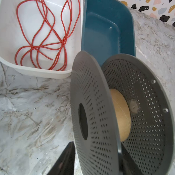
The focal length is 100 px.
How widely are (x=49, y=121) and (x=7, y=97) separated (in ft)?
0.323

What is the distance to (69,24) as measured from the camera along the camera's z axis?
0.306 meters

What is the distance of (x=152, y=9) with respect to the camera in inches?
18.58

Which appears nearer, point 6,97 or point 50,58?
point 6,97

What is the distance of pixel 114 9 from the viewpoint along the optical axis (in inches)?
12.79

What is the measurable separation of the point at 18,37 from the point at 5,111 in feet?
0.544

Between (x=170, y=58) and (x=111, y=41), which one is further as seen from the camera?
(x=170, y=58)

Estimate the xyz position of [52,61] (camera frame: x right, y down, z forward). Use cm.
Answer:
(-9.0, -6.3, 27.1)

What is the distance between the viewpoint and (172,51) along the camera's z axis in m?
0.463

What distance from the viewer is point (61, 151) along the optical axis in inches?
8.94

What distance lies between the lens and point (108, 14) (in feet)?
1.116

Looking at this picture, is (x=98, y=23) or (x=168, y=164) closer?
(x=168, y=164)

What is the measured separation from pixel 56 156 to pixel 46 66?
0.662 feet

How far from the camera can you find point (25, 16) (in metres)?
0.280

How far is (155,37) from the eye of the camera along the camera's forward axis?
448 mm

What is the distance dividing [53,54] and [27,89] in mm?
105

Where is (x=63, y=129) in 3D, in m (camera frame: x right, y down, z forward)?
(-0.056, 0.095, 0.240)
